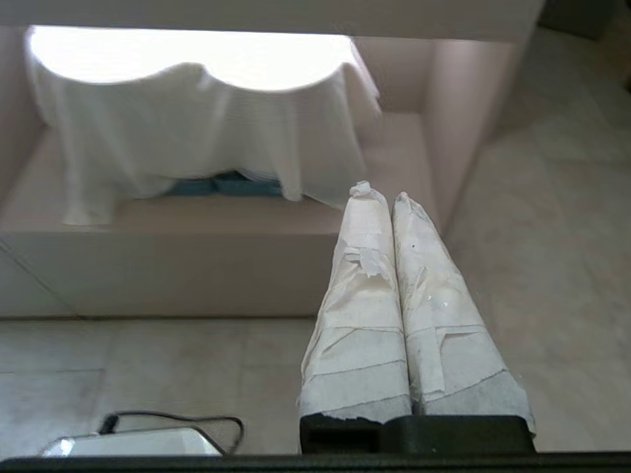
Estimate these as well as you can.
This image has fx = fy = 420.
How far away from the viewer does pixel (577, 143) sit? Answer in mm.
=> 1467 millimetres.
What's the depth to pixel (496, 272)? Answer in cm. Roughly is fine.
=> 122 centimetres.
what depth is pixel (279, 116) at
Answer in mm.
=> 668 millimetres.
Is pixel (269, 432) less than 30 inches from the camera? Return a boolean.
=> False
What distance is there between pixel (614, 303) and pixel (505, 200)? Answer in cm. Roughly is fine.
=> 44 centimetres.
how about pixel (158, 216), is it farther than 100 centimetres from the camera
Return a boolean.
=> False
